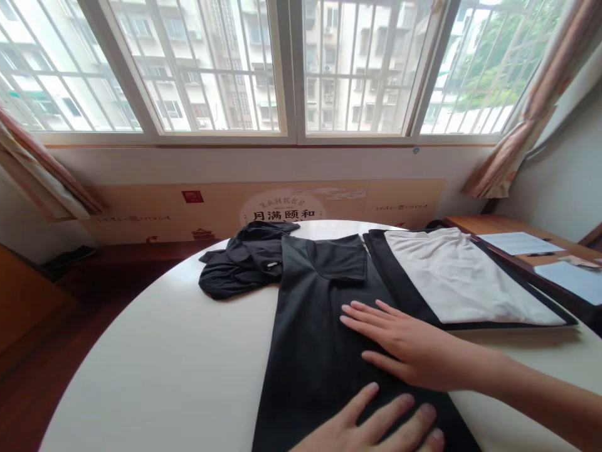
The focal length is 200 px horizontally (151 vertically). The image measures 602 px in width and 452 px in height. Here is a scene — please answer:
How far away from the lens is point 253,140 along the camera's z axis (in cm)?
115.1

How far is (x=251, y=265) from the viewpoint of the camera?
1.494ft

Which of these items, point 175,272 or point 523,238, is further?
point 523,238

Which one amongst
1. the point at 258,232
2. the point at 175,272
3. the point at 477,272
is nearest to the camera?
the point at 477,272

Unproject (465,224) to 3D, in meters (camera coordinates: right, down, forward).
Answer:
(1.055, -0.014, 1.208)

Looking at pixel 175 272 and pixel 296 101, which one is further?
pixel 296 101

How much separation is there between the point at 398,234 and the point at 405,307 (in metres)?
0.266

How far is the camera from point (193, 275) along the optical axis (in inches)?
18.49

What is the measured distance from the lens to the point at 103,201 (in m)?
1.228

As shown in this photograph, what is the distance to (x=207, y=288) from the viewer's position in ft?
1.373

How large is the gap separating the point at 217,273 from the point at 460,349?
1.425 feet

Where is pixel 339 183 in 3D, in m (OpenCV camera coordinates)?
(0.260, -0.379, 1.326)

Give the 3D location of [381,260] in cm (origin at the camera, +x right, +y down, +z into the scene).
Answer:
(19.0, 10.8, 45.9)

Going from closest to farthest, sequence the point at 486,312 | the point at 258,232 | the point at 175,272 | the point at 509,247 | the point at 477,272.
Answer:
the point at 486,312, the point at 477,272, the point at 175,272, the point at 258,232, the point at 509,247

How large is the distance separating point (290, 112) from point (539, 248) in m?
1.570

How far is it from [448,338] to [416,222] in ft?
5.132

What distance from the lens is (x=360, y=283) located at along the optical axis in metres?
0.401

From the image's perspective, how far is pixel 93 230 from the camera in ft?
4.573

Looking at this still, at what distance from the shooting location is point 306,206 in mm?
1390

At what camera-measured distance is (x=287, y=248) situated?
1.692ft

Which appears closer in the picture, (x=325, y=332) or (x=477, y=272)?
(x=325, y=332)

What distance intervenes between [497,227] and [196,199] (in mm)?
1877

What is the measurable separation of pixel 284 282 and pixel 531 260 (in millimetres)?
1157
